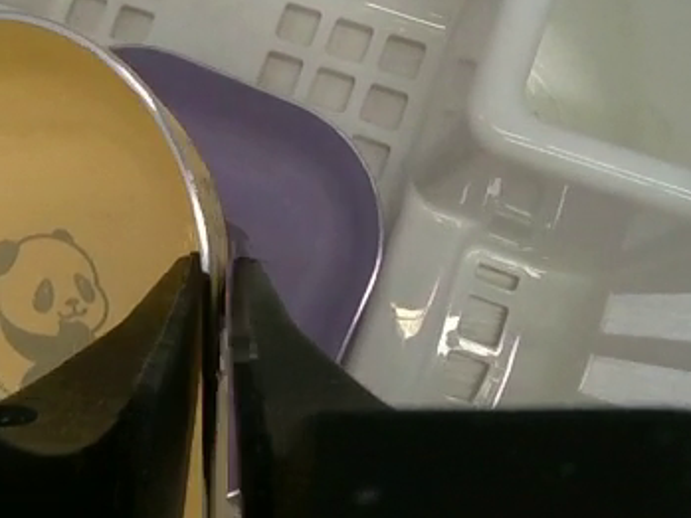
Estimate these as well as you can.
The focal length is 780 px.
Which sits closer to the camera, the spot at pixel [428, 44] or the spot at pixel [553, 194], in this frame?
The spot at pixel [553, 194]
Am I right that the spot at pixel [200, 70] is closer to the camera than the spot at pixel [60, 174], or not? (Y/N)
N
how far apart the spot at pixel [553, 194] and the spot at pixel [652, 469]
7.7 inches
